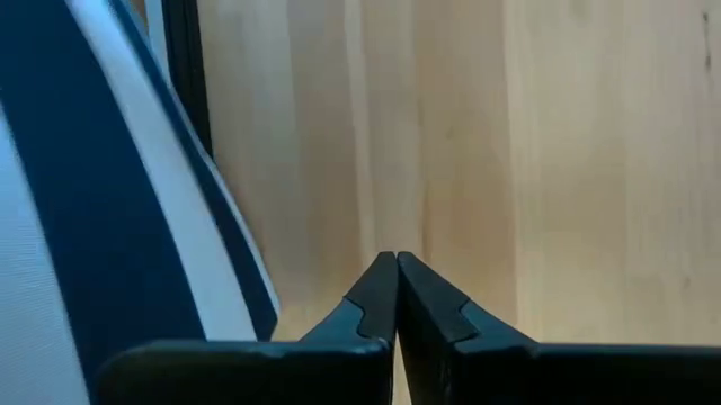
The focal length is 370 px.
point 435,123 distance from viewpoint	0.198m
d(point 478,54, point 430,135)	0.046m
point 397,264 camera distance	0.094m
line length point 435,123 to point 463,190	0.040m
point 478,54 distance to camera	0.181m
